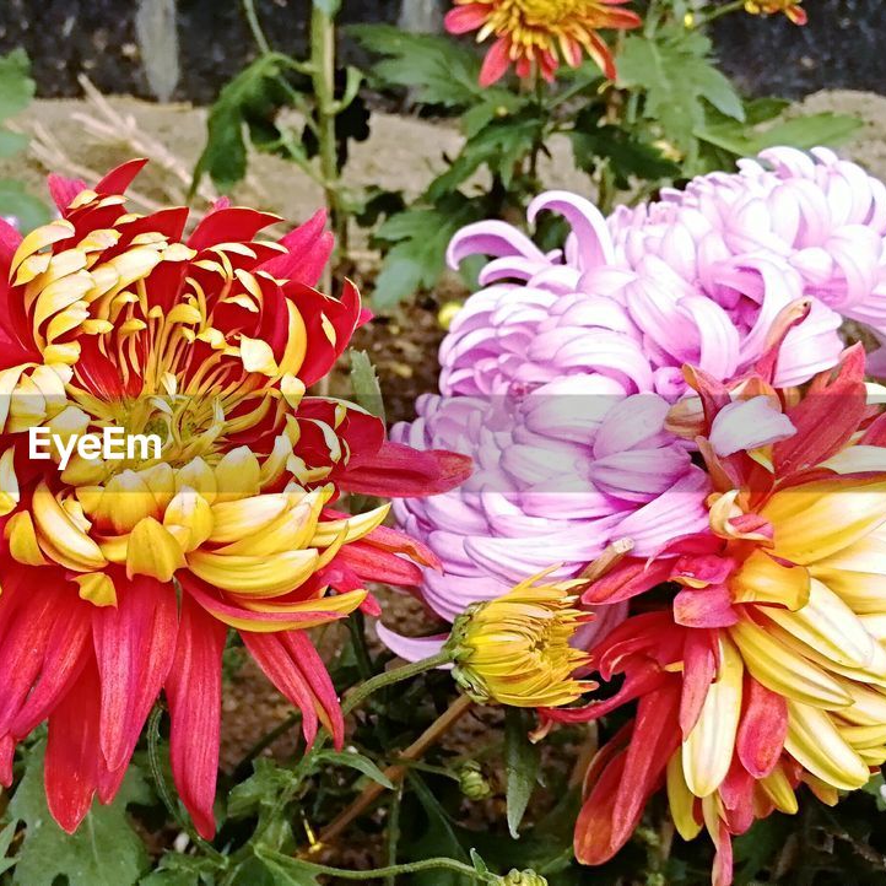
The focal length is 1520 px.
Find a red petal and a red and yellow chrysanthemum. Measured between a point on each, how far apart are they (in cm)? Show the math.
Red petal: pixel (74, 756), depth ≈ 30.0 cm
Red and yellow chrysanthemum: pixel (131, 522), depth ≈ 28.4 cm
Offset in the image plane ≈ 4.9 cm
Depth offset = 30.0 - 28.4 = 1.6 cm
Distance = √(offset in the image plane² + depth offset²) = √(4.9² + 1.6²) = 5.2 cm
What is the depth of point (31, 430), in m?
0.28
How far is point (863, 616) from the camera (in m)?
0.31
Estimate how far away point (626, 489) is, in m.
0.32
